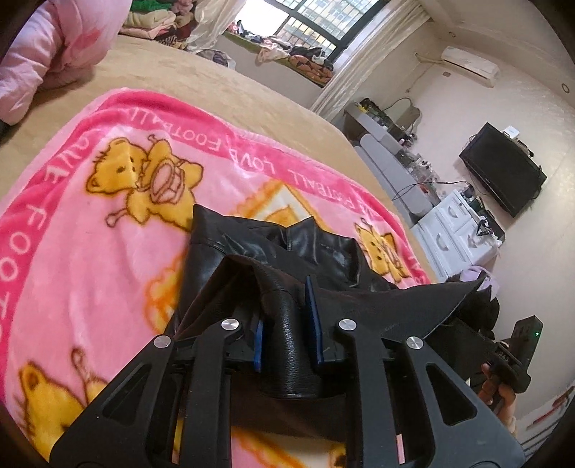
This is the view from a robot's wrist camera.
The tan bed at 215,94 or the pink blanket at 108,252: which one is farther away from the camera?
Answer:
The tan bed.
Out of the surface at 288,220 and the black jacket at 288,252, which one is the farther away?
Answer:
The surface at 288,220.
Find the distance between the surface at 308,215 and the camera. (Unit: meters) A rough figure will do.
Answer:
0.47 m.
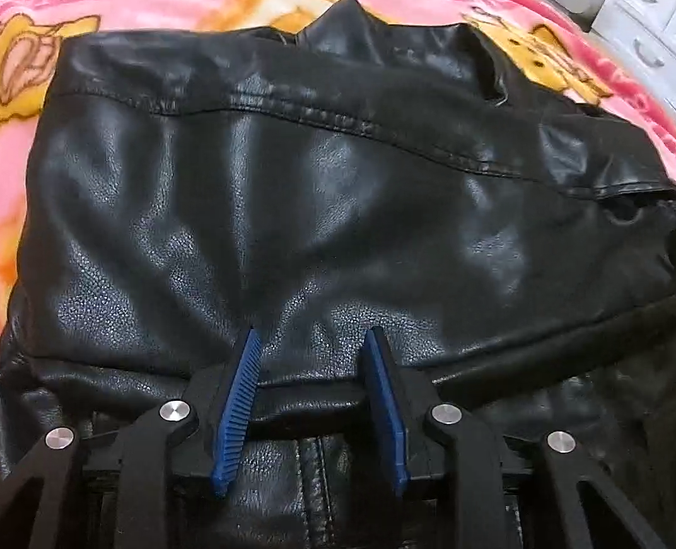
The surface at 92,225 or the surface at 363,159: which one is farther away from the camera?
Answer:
The surface at 363,159.
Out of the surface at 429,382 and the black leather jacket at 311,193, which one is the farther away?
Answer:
The black leather jacket at 311,193.
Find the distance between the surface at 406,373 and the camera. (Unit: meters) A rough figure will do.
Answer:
0.10 m.
